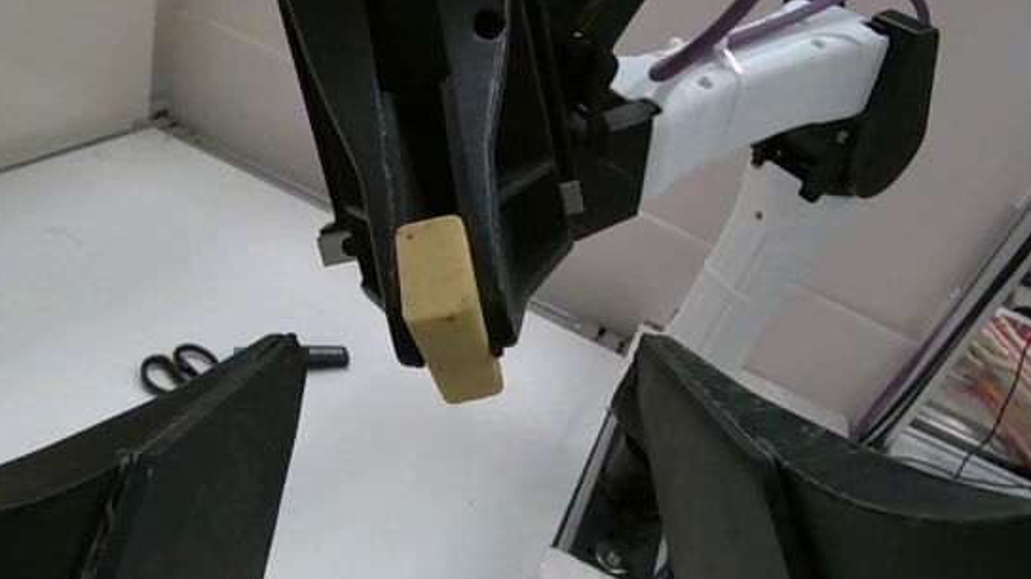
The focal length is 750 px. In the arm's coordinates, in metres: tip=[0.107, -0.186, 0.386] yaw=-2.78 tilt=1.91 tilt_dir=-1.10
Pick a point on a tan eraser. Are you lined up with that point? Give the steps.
Tan eraser: at (443, 314)
Spot straight below the gripper: (468, 347)
Gap right in the picture ≈ -0.008 m
Gap up in the picture ≈ -0.015 m, after correcting for the viewing angle (in raw pixels, the point is above the landing spot)
Picture right, in the arm's axes = (cos(yaw), sin(yaw)) = (cos(-2.78), sin(-2.78)) = (-0.935, -0.354)
Picture up, in the arm's axes = (-sin(yaw), cos(yaw)) = (0.354, -0.935)
Move = gap right * picture right + gap up * picture up = -0.008 * (-0.935, -0.354) + (-0.015) * (0.354, -0.935) = (0.002, 0.017) m
Goal = tip + move = (0.107, -0.186) + (0.002, 0.017) = (0.109, -0.169) m
Distance to move = sqrt(0.002^2 + 0.017^2) = 0.017 m
Lined up (within 0.02 m)? 0.017 < 0.02, so yes
